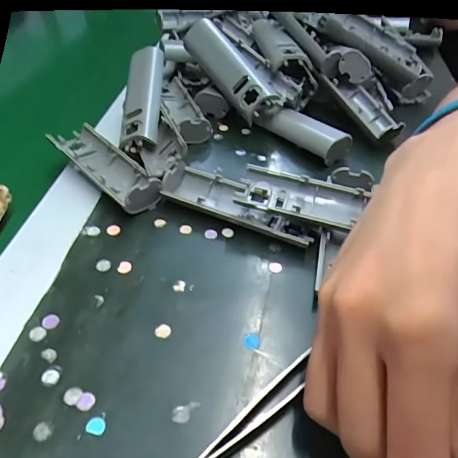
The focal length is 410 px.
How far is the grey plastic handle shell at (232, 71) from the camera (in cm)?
34.7
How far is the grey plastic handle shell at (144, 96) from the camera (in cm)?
33.0
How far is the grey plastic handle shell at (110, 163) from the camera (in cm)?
29.5
